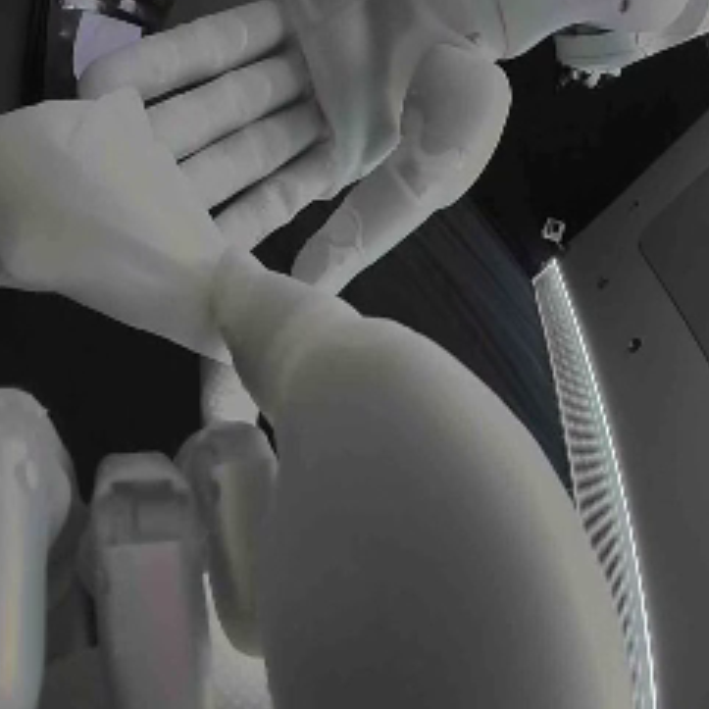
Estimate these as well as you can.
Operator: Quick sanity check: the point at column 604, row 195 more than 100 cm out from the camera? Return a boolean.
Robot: true
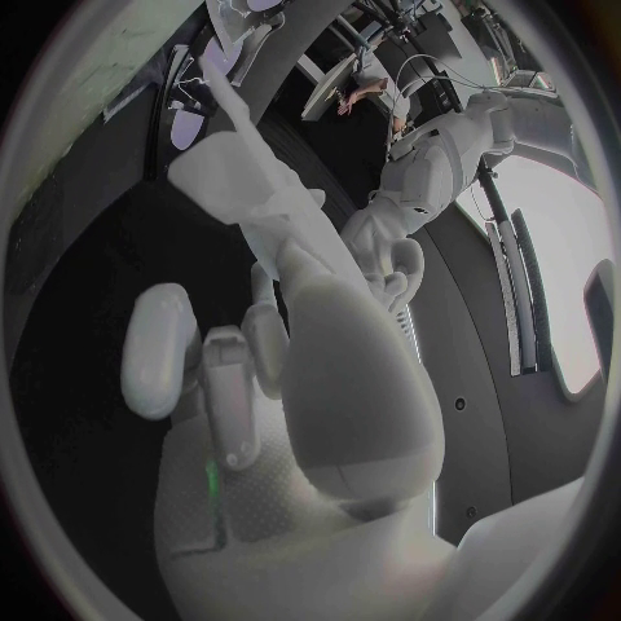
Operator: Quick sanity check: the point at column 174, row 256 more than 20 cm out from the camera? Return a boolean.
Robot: true
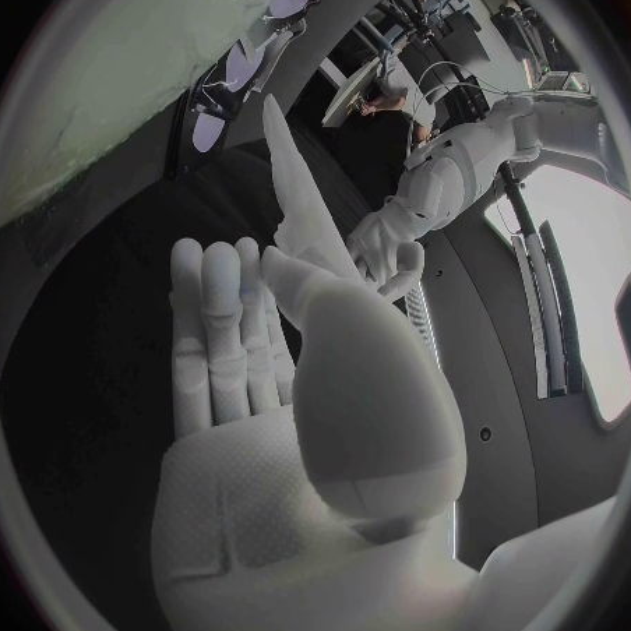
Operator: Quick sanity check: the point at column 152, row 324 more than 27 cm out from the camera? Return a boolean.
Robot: true
